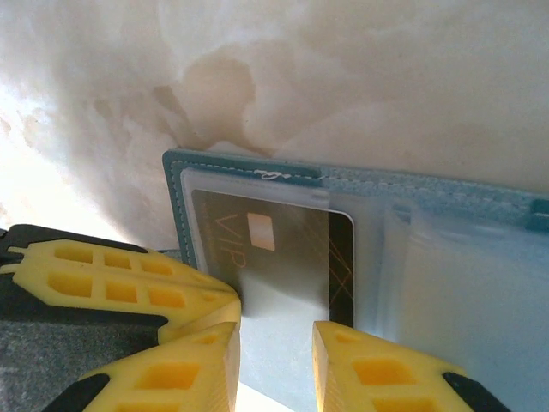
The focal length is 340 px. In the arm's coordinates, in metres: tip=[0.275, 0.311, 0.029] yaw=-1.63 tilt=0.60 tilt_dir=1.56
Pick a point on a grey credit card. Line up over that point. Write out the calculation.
Grey credit card: at (285, 255)
Spot straight below the gripper: (299, 310)
Offset right in the picture ≈ -0.006 m
Offset up in the picture ≈ 0.018 m
Picture right, in the arm's axes = (cos(yaw), sin(yaw)) = (cos(-1.63), sin(-1.63)) = (-0.059, -0.998)
Picture up, in the arm's axes = (-sin(yaw), cos(yaw)) = (0.998, -0.059)
Move = offset right * picture right + offset up * picture up = -0.006 * (-0.059, -0.998) + 0.018 * (0.998, -0.059) = (0.018, 0.005) m
New position = tip + move = (0.275, 0.311) + (0.018, 0.005) = (0.293, 0.316) m
Distance to move = sqrt(0.018^2 + 0.005^2) = 0.019 m
Lined up already (within 0.02 m)? 0.019 < 0.02, so yes
